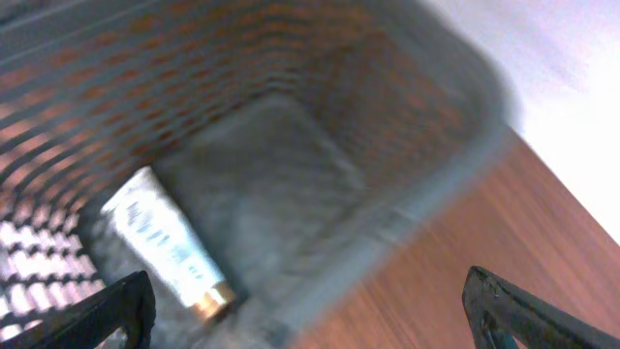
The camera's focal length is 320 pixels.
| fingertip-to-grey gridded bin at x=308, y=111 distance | 0.41 m. |
